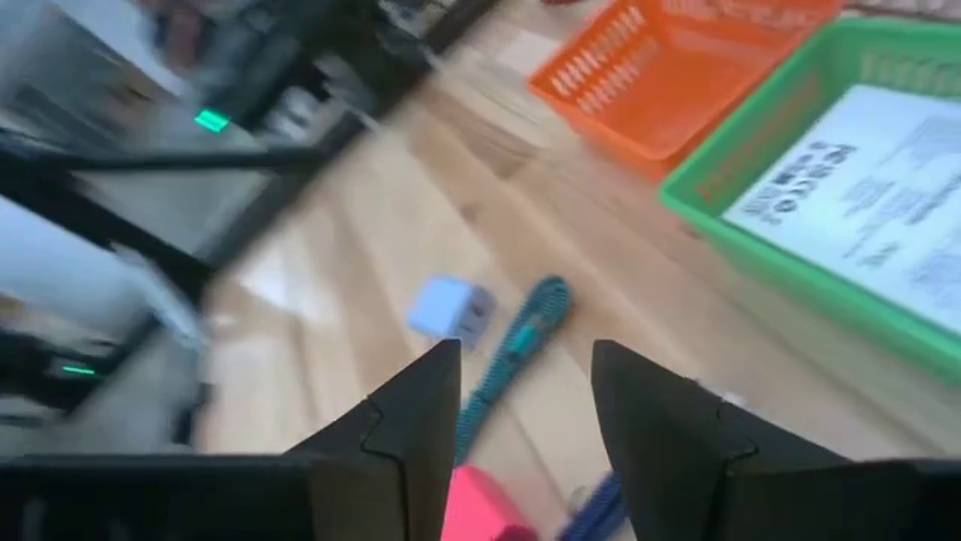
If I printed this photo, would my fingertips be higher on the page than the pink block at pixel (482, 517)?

Yes.

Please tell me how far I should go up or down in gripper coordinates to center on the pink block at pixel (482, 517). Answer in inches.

Go 4.6 inches down.

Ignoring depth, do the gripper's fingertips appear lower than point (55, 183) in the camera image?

Yes.

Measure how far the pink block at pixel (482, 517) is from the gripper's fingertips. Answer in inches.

I'd put it at 5.3 inches.

